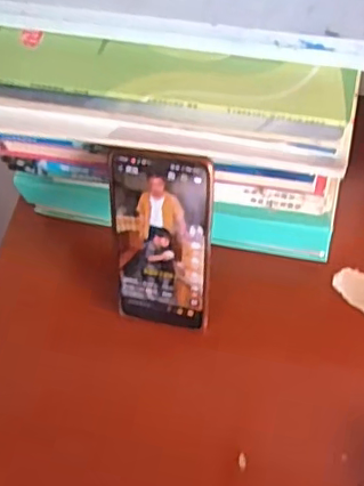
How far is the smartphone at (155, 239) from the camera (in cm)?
49.6
